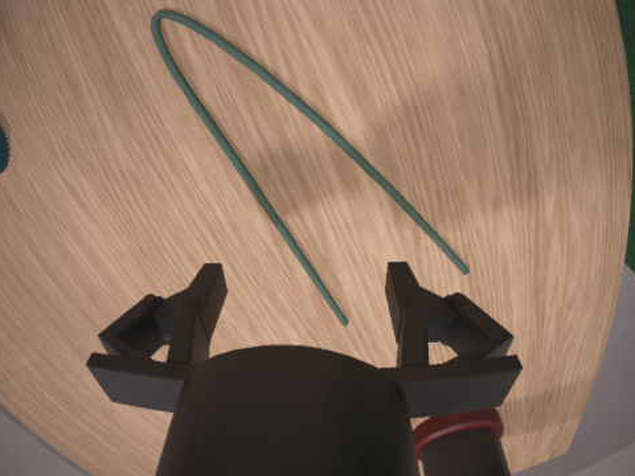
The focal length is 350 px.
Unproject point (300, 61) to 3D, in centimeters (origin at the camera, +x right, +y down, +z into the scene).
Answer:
(-0.8, -7.5, 13.4)

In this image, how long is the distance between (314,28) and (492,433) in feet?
1.057

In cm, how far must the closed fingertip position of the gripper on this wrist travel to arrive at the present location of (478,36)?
12.9

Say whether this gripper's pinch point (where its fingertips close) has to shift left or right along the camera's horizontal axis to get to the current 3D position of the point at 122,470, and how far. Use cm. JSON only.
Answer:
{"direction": "left", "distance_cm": 31.9}

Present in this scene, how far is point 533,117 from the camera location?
0.137 meters

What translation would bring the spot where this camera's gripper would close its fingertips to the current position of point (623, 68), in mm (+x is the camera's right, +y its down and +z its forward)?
(166, -107, -21)

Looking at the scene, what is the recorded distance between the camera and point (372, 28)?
0.125 metres

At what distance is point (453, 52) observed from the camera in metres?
0.127

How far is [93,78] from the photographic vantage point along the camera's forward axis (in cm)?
13.6

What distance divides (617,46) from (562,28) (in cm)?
3.9

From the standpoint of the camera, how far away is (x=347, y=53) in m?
0.131

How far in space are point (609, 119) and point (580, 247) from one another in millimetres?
82

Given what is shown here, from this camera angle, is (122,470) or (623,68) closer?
(623,68)

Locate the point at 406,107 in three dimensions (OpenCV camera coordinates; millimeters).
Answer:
(39, -57, 141)

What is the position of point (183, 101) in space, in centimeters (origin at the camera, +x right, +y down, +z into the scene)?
(-6.2, -6.3, 14.3)

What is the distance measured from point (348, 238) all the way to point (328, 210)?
1.9 cm

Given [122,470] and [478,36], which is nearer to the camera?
[478,36]

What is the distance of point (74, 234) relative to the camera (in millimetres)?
184

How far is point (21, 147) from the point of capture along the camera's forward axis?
154 millimetres

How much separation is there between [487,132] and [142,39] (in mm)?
167

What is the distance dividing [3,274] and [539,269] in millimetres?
404

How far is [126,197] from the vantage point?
0.556 feet

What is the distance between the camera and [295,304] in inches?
7.91
